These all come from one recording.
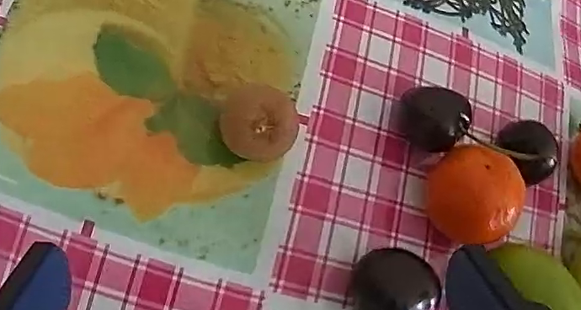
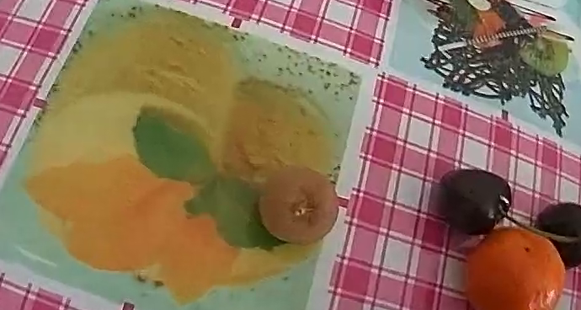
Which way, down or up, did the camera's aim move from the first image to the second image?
Up.
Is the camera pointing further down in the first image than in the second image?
Yes.
